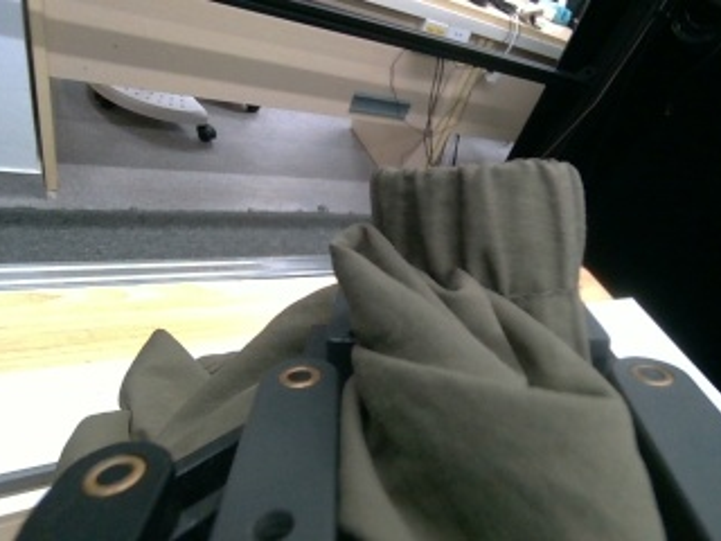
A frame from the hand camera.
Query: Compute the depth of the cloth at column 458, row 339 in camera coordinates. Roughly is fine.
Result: ~8 cm
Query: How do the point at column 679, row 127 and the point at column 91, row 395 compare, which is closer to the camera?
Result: the point at column 91, row 395
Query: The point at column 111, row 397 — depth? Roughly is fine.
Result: ~37 cm
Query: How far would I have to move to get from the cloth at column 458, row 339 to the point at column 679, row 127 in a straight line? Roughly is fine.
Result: ~159 cm
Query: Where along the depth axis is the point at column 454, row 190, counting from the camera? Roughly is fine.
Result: ~10 cm
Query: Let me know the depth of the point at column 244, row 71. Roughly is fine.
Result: ~135 cm
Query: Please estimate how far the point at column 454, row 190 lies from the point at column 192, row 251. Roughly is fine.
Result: ~137 cm
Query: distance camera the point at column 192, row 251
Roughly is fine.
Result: ~138 cm
